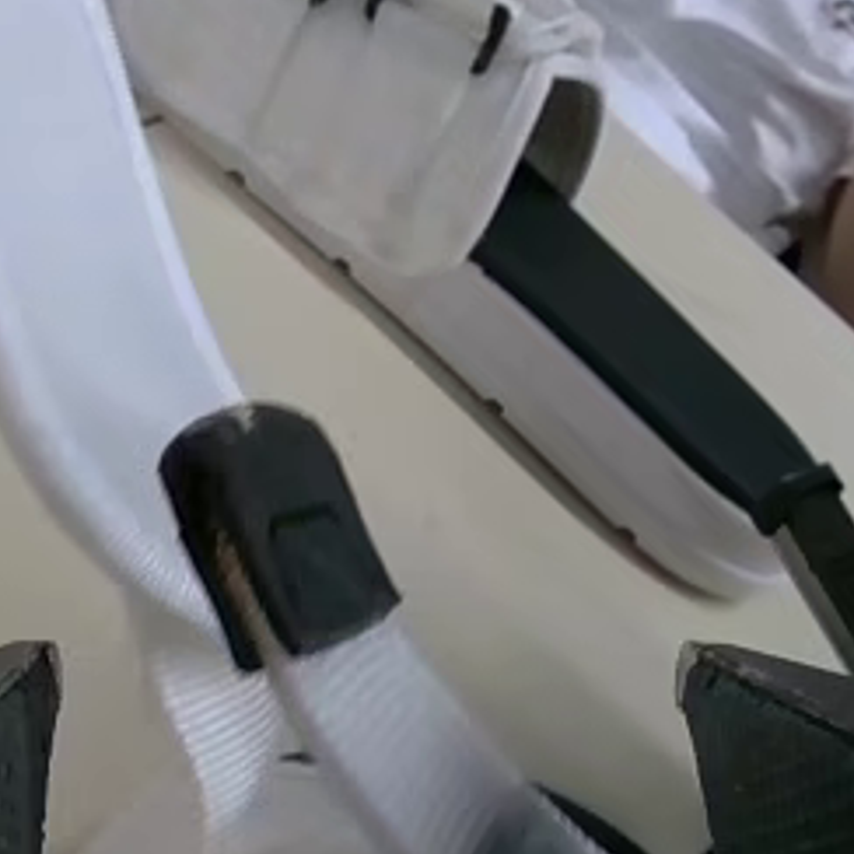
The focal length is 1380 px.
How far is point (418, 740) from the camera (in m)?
0.094
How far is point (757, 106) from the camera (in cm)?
97.3
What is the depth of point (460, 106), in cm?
30.4
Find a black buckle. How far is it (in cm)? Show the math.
Pixel: (281, 547)
Opposite edges: (193, 565), (350, 497)
Size in pixels = sqrt((350 - 193)**2 + (565 - 497)**2) = 171 px
Physical size ~ 1.3 cm
Depth = focal length * physical size / size in pixels = 1380 * 1.3 / 171 = 10.5 cm
